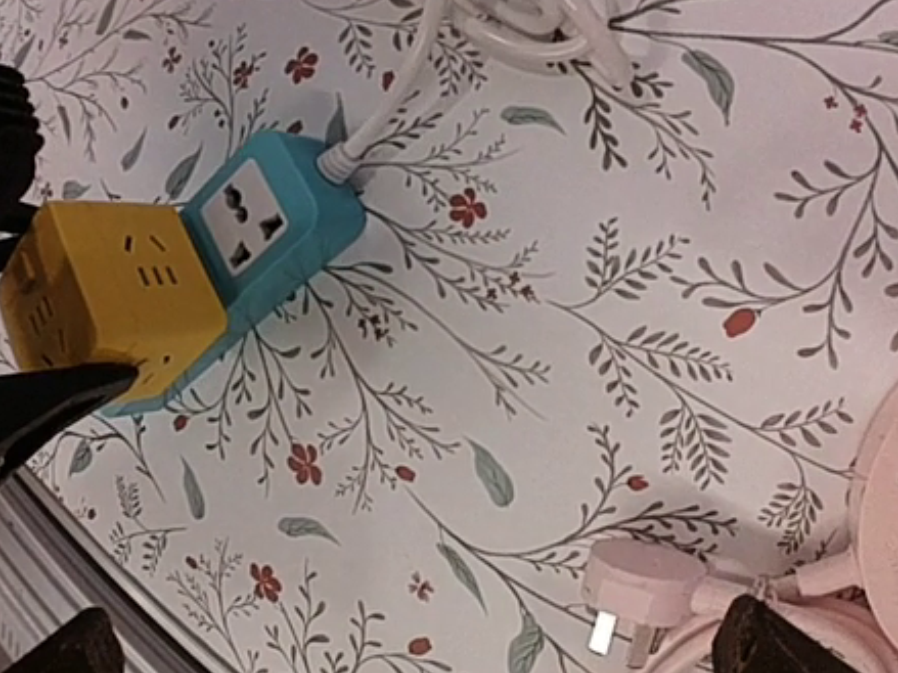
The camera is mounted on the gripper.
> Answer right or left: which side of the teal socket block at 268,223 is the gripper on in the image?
right
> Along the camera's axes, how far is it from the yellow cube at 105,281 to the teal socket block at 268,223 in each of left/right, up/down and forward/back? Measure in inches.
right by 2.0 inches / up by 0.8 inches / forward by 1.3 inches
